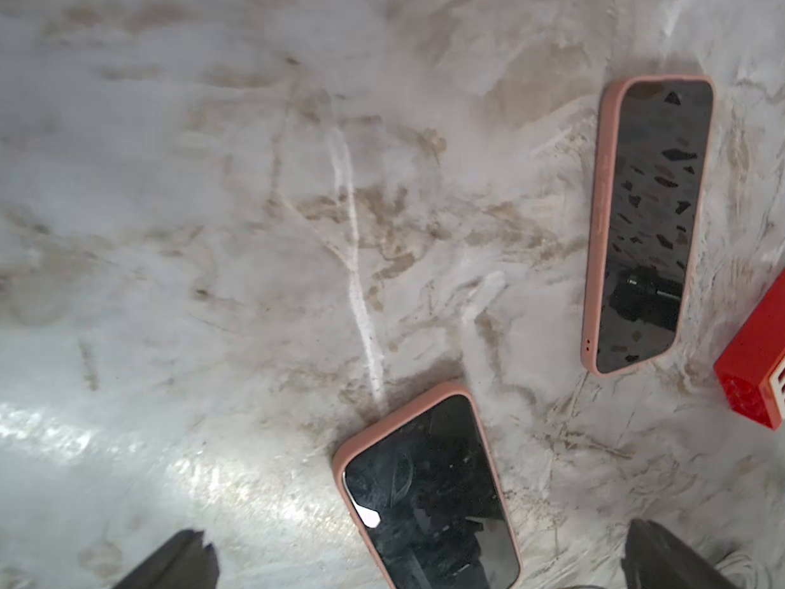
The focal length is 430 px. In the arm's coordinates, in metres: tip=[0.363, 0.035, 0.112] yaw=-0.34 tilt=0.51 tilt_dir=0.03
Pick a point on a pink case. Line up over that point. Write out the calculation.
Pink case: pixel (645, 225)
Going straight down, the gripper lands at: (310, 369)
Offset right in the image ≈ 0.182 m
Offset up in the image ≈ 0.047 m
Image right, in the arm's axes = (cos(yaw), sin(yaw)) = (cos(-0.34), sin(-0.34)) = (0.943, -0.333)
Image up, in the arm's axes = (-sin(yaw), cos(yaw)) = (0.333, 0.943)
Move = offset right × image right + offset up × image up = 0.182 × (0.943, -0.333) + 0.047 × (0.333, 0.943) = (0.187, -0.016) m
Target = tip + move = (0.363, 0.035) + (0.187, -0.016) = (0.550, 0.019) m
Length of the move = √(0.187² + (-0.016)²) = 0.188 m
Lined up to begin with (within 0.02 m)? 0.188 ≥ 0.02, so no
